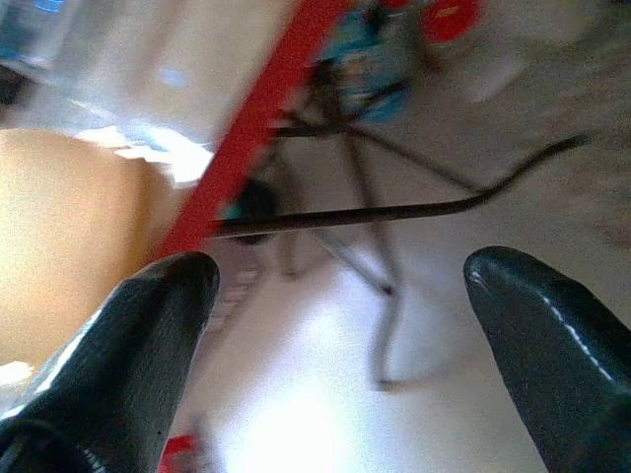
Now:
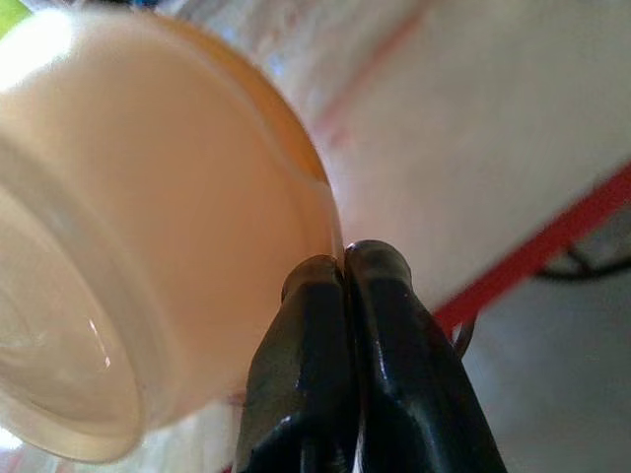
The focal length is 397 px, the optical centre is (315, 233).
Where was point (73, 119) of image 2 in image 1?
out of view
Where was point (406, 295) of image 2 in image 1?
on the gripper
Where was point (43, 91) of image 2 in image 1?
out of view
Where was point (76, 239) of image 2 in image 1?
out of view
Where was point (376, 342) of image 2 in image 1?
on the gripper
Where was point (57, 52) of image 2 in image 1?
out of view
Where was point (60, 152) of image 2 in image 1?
out of view
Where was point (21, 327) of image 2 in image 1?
out of view
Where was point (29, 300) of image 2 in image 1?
out of view
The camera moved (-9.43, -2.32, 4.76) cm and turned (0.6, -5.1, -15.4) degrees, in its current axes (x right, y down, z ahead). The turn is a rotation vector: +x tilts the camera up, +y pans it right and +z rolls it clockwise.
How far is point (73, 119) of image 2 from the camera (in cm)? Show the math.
In image 1: out of view, so can't triangulate
Depth by eye ≈ 9.4 cm
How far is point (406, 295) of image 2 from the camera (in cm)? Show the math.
In image 1: it moves with the camera, so can't triangulate
Depth by eye ≈ 7.1 cm
